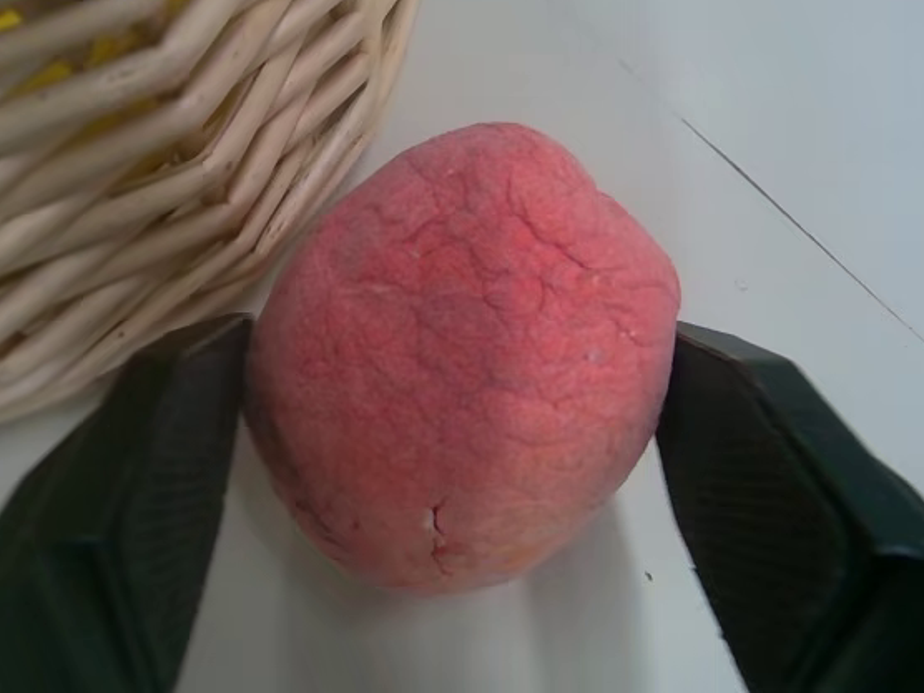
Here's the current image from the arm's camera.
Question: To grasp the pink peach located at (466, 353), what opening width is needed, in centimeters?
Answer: 5.7

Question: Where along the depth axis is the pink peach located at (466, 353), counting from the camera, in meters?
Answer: 0.074

